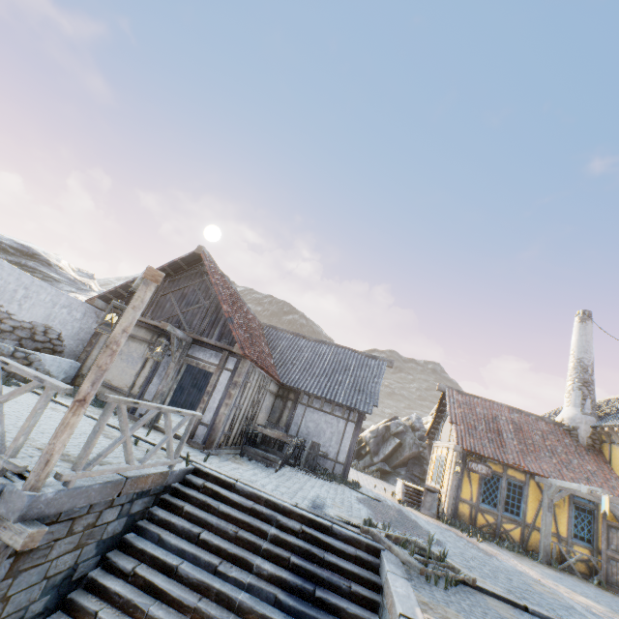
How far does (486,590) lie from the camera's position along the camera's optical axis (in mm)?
5883

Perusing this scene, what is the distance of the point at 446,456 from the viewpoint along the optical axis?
14289 millimetres

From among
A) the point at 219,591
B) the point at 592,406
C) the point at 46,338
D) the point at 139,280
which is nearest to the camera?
the point at 139,280

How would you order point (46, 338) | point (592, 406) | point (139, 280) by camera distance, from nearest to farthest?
point (139, 280)
point (46, 338)
point (592, 406)

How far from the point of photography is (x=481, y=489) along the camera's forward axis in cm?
1273

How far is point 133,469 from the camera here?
5055 mm

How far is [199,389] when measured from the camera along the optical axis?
51.7ft

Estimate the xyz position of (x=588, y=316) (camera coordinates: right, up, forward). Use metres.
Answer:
(15.03, -0.39, 16.67)

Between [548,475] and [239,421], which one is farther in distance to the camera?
[548,475]

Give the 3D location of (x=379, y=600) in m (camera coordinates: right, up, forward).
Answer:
(1.20, -4.97, 5.30)

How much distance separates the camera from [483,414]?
587 inches

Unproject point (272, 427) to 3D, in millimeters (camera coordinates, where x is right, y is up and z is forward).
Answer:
(-1562, -4971, 12984)

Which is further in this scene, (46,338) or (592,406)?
(592,406)

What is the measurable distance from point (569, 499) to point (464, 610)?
444 inches

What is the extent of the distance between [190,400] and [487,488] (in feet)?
45.7

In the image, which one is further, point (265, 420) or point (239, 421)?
point (265, 420)

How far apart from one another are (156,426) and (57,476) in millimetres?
6229

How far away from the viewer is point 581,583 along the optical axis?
10.2 meters

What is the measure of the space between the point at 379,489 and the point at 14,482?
49.0 ft

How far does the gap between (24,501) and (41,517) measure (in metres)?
0.55

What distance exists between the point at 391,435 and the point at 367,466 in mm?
2898

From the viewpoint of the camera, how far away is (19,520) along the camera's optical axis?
3.40 metres

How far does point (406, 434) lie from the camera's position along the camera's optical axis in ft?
74.1
